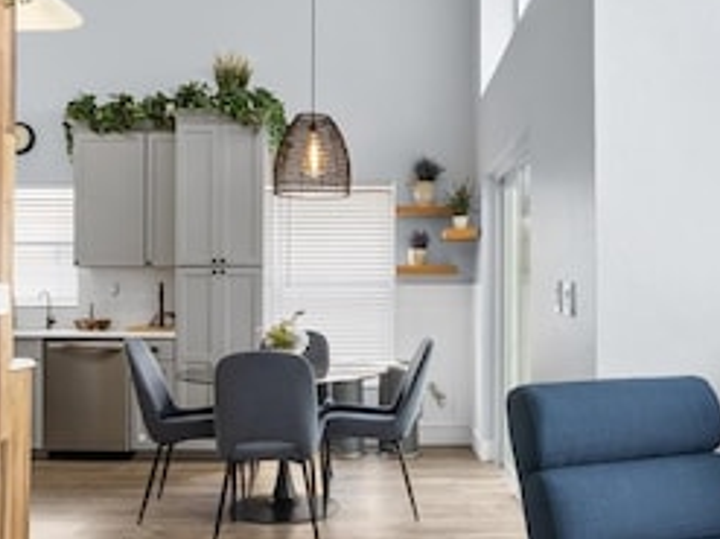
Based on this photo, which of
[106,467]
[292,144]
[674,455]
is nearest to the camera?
[674,455]

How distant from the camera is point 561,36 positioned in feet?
12.1

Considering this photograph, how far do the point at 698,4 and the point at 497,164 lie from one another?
10.1 feet

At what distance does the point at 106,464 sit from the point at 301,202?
7.78 feet

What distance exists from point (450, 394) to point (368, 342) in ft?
2.40

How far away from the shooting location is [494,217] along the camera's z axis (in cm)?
676

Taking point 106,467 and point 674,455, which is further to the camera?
point 106,467

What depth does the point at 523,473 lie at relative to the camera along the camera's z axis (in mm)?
2369

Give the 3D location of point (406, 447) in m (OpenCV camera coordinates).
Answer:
(0.34, 1.27, 6.96)

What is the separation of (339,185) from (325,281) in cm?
242

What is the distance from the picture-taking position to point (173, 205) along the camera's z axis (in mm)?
6990

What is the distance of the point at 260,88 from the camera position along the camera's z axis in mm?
7153

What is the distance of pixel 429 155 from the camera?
7.45 metres

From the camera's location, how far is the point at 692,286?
3018mm

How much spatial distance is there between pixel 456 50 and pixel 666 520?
558 cm

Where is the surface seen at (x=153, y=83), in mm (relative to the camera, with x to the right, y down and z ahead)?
(-1580, -1426, 7512)

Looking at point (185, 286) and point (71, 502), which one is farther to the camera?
point (185, 286)

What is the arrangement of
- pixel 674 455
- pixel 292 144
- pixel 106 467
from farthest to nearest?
pixel 106 467 > pixel 292 144 > pixel 674 455

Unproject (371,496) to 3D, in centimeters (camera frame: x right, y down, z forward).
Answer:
(7, 128, 547)

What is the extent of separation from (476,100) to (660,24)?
4160 millimetres

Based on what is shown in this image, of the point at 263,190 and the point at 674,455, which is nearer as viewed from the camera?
the point at 674,455

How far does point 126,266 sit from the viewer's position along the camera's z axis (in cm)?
706

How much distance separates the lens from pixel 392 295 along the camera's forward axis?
736 cm
